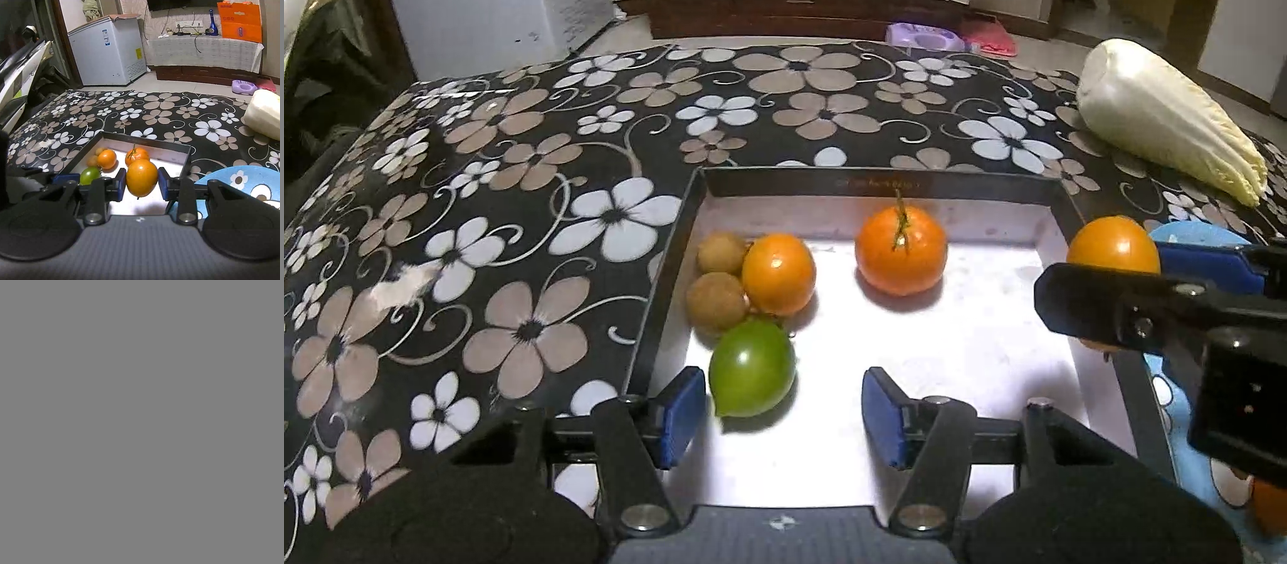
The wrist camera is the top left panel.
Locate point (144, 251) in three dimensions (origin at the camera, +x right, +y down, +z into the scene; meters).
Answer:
(0.001, 0.035, 0.041)

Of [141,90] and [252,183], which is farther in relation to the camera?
[141,90]

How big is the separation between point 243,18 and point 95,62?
176.6 cm

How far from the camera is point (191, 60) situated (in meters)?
1.46

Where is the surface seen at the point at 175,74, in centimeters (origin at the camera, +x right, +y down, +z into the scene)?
(40.2, -73.7, 166.5)

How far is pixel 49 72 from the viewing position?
3.631ft

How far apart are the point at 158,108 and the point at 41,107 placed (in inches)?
41.42

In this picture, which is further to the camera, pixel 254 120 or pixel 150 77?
pixel 150 77

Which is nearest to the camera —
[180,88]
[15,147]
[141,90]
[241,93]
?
[15,147]

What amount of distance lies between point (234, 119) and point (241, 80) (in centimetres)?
137.7

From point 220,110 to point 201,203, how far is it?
26.0 centimetres

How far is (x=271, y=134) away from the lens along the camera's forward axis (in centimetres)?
22.8

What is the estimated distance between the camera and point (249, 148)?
0.799ft

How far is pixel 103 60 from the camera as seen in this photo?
1.73m

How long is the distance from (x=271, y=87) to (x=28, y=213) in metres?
1.96

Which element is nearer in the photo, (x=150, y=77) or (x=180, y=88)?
(x=180, y=88)

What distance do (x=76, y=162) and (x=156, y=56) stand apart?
1703 mm

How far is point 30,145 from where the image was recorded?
1.303ft

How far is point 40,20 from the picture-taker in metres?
1.52

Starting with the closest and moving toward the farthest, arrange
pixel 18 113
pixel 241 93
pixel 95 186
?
pixel 95 186 → pixel 18 113 → pixel 241 93

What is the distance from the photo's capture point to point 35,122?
0.52 meters

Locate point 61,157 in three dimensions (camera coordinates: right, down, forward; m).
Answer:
(-0.176, 0.041, 0.330)

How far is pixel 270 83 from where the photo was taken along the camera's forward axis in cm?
125.5
